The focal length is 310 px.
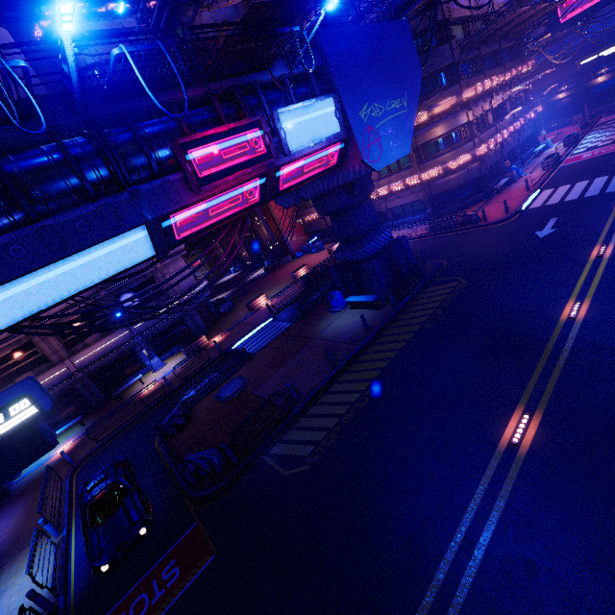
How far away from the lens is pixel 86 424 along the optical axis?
23547 mm

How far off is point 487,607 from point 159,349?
28.9 m

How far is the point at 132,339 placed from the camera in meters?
26.9

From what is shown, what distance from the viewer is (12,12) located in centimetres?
3538

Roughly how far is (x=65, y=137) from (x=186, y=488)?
507 inches

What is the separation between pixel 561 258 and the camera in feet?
50.2

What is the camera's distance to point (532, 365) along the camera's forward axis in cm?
1048

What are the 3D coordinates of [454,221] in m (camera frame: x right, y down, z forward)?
(12.29, -7.21, 25.78)

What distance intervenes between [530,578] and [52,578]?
50.2 feet

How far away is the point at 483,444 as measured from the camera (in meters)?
8.84

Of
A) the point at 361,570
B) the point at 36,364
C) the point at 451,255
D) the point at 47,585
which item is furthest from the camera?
the point at 36,364

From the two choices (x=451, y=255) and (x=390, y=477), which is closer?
(x=390, y=477)

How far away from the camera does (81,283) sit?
9164mm

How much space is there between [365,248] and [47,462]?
2521 cm

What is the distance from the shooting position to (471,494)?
25.8ft

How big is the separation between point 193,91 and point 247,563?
1453cm

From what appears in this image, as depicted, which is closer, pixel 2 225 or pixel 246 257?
pixel 2 225

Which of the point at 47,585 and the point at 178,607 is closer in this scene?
the point at 178,607

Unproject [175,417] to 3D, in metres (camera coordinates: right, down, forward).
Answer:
(-7.19, 5.99, 16.73)

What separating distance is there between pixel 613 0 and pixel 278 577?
5491 cm

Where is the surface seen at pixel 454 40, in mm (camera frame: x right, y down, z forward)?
(11810, -21490, 24781)

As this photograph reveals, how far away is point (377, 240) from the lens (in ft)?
64.5

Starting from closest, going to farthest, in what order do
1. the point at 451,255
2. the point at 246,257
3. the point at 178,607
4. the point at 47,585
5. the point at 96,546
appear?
the point at 178,607
the point at 96,546
the point at 47,585
the point at 451,255
the point at 246,257
